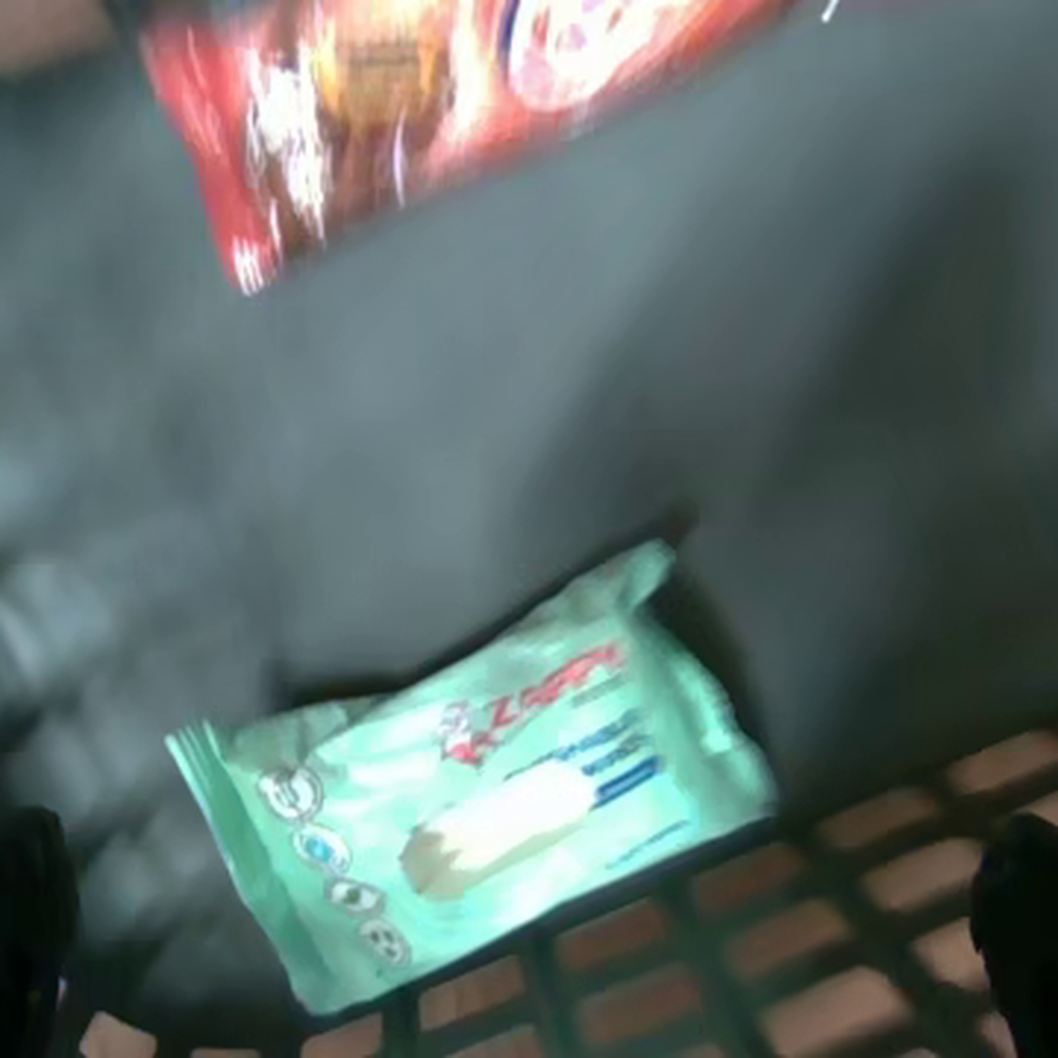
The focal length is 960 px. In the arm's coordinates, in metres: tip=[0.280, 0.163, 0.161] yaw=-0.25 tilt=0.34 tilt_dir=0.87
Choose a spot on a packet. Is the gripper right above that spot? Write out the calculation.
Packet: at (430, 809)
Spot straight below the gripper: (425, 580)
Offset right in the picture ≈ 0.000 m
Offset up in the picture ≈ -0.051 m
Picture right, in the arm's axes = (cos(yaw), sin(yaw)) = (cos(-0.25), sin(-0.25)) = (0.969, -0.247)
Picture up, in the arm's axes = (-sin(yaw), cos(yaw)) = (0.247, 0.969)
Move = offset right × picture right + offset up × picture up = 0.000 × (0.969, -0.247) + (-0.051) × (0.247, 0.969) = (-0.013, -0.049) m
Target = tip + move = (0.280, 0.163) + (-0.013, -0.049) = (0.267, 0.114) m
Length of the move = √((-0.013)² + (-0.049)²) = 0.051 m
Lined up (within 0.02 m)? 0.051 ≥ 0.02, so no
